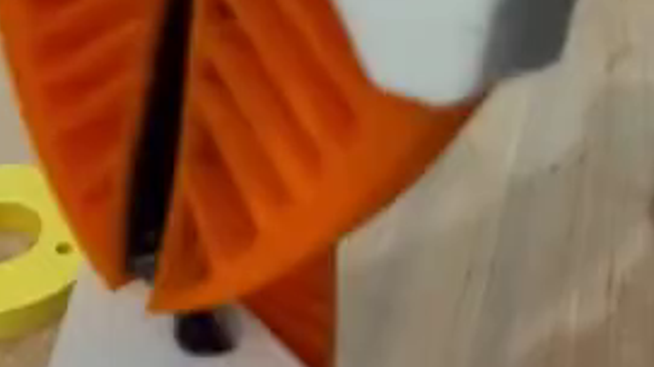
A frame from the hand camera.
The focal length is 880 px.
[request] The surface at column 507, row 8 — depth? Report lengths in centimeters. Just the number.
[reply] 10.6
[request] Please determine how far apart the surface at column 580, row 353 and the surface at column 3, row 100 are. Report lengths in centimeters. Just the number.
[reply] 31.2
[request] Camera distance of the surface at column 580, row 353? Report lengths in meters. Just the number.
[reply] 0.369
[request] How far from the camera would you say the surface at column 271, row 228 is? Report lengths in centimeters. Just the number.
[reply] 13.6
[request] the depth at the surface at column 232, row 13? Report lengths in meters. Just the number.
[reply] 0.133
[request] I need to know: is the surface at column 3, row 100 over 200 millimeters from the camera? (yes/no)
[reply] Yes.
